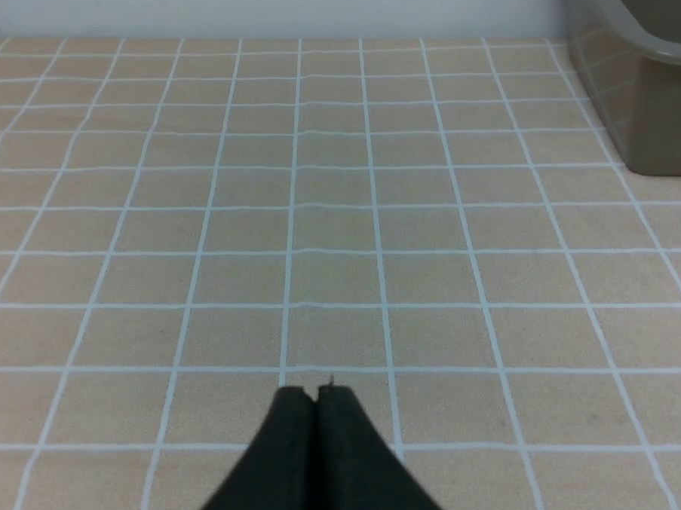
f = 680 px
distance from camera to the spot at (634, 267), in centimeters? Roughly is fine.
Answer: 35 cm
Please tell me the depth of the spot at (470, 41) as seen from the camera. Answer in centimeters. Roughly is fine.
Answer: 55 cm
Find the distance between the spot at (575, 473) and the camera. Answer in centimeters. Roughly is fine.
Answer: 26 cm
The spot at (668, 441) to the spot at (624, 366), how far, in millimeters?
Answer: 38 mm
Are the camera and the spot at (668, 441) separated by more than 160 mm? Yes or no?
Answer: Yes
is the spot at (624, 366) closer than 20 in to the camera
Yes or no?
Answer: Yes
